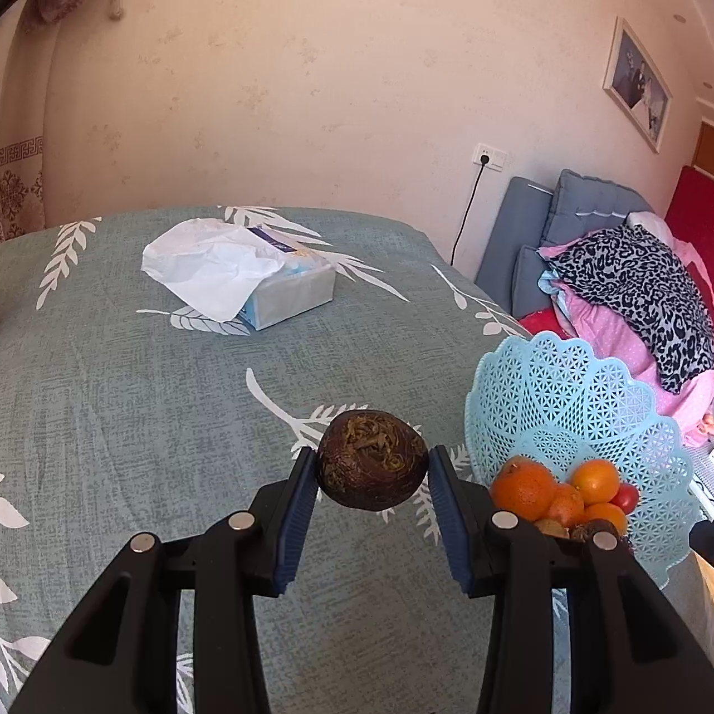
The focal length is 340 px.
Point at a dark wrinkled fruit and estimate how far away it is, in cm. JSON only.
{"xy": [371, 458], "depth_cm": 11.1}
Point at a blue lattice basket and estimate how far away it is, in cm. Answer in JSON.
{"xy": [557, 405], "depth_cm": 26.8}
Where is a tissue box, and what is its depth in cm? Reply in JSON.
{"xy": [300, 287], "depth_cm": 28.3}
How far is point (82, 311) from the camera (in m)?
0.23
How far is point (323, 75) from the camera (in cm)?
71.3
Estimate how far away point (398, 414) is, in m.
0.25
